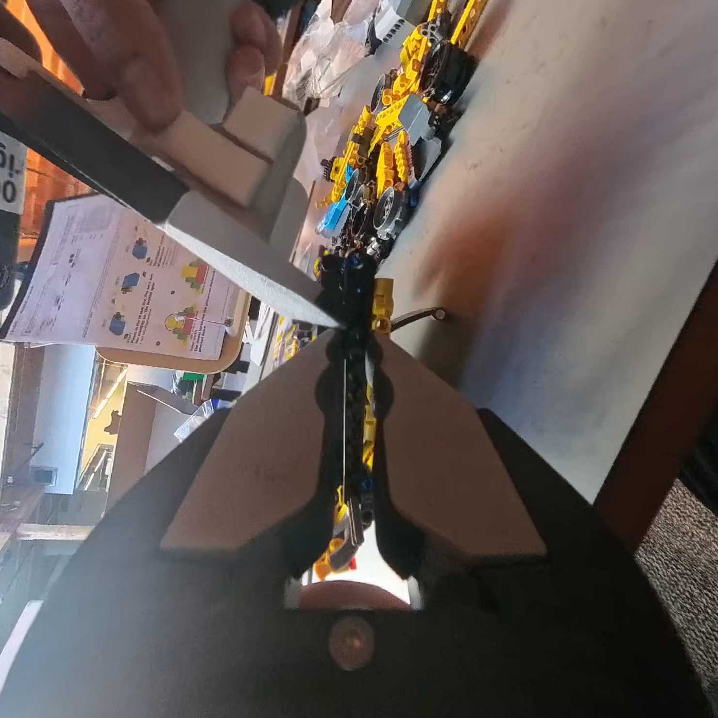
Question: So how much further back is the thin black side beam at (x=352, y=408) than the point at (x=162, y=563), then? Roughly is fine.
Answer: 3 inches.

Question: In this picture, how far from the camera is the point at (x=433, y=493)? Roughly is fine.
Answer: Approximately 3 inches.

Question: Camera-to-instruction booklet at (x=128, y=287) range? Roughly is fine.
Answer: Maybe 25 inches.

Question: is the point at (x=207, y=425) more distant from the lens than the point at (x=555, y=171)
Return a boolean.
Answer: false

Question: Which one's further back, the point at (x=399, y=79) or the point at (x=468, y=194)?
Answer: I'd go with the point at (x=399, y=79).

